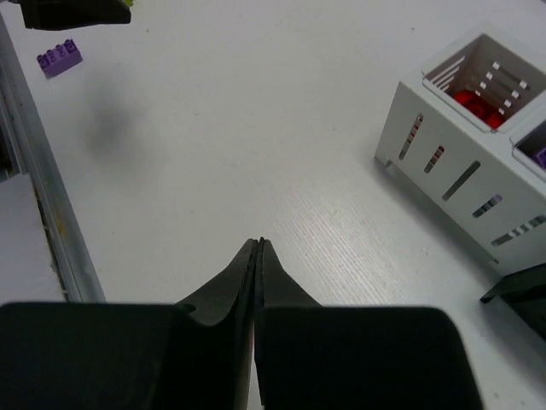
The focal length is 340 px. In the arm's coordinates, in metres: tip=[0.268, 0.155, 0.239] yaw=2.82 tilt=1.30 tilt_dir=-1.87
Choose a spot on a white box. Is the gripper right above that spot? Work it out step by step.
White box: pixel (474, 168)
Where the gripper would land: (287, 309)
Error right in the image ≈ 0.164 m
Error up in the image ≈ 0.098 m
Image right, in the arm's axes = (cos(yaw), sin(yaw)) = (cos(2.82), sin(2.82)) = (-0.949, 0.316)
Image up, in the arm's axes = (-sin(yaw), cos(yaw)) = (-0.316, -0.949)
Move = error right · image right + error up · image up = 0.164 · (-0.949, 0.316) + 0.098 · (-0.316, -0.949) = (-0.187, -0.041) m
Target = tip + move = (0.268, 0.155) + (-0.187, -0.041) = (0.081, 0.114) m
Length of the move = √((-0.187)² + (-0.041)²) = 0.191 m
Lined up (within 0.02 m)? 0.191 ≥ 0.02, so no
